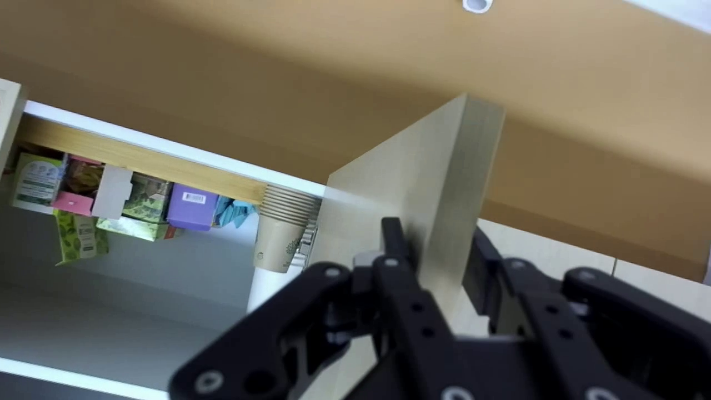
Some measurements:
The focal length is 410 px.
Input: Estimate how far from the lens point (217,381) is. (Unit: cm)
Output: 8.0 cm
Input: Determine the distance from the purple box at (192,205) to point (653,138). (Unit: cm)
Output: 104.6 cm
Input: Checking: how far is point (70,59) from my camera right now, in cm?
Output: 77.5 cm
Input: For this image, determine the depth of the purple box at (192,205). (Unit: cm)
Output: 65.3 cm
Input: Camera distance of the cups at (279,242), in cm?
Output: 55.3 cm
